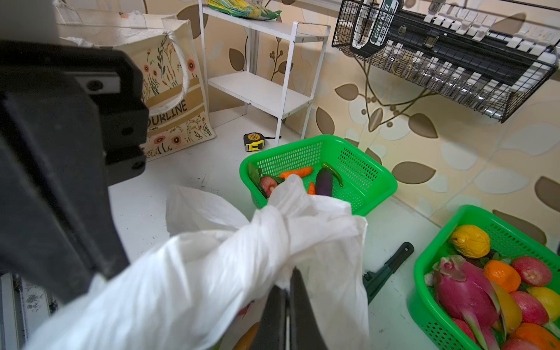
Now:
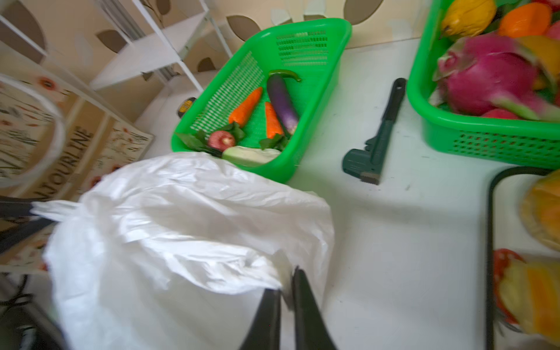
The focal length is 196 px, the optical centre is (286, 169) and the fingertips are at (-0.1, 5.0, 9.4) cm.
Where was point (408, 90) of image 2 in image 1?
[415, 260]
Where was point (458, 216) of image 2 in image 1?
out of view
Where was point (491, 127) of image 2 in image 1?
[456, 334]
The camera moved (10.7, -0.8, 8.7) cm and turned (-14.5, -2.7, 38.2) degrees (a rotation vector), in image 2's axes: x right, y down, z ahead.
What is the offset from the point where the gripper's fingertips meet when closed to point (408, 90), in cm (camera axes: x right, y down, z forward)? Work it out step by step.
In image 1: (415, 260)
Lens distortion: small
Corrected for the turn = (415, 260) rotated by (14.5, 2.7, -38.2) degrees = (438, 111)
Shift in x = 438 - 408 = 30 px
Pixels from centre = 438 - 286 = 152 px
Depth = (focal length × move right - pixels from centre × move ahead) / shift = (196 × 10.7 - 152 × 8.7) / 30 = (2097.2 - 1322.4) / 30 = 774.8 / 30 = 25.8 cm
Right of the camera ≈ 15.9 cm
Down from the camera ≈ -9.7 cm
From the fingertips = (right, down, depth) - fingertips = (15.9, -9.7, 25.8) - (-0.1, 5.0, 9.4) = (16.0, -14.7, 16.4) cm
Between the fingers? no
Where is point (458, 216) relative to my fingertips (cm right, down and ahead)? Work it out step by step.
In image 1: out of view, so can't triangulate
Depth by eye ≈ 24.4 cm
Right of the camera ≈ 21.3 cm
Down from the camera ≈ 5.4 cm
From the fingertips = (right, down, depth) - fingertips = (21.3, 5.4, 24.4) - (-0.1, 5.0, 9.4) = (21.4, 0.4, 15.0) cm
Between the fingers? no
